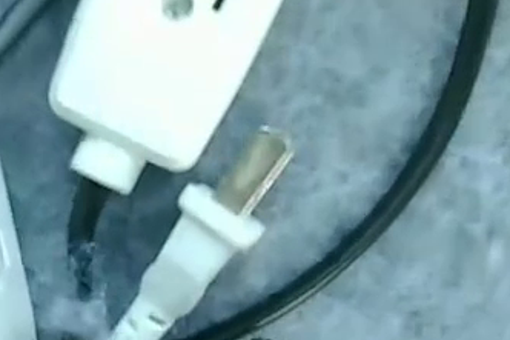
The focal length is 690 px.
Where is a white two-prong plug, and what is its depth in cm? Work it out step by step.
Position in the image: (214, 228)
Opposite edges: (115, 326), (288, 144)
Apparent size = √((288 - 115)² + (326 - 144)²) = 251 px
True size ≈ 4.4 cm
Depth = focal length × true size / apparent size = 690 × 4.4 / 251 = 12.1 cm
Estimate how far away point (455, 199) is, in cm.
13.2
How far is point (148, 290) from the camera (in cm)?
12.1
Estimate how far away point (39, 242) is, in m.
0.133
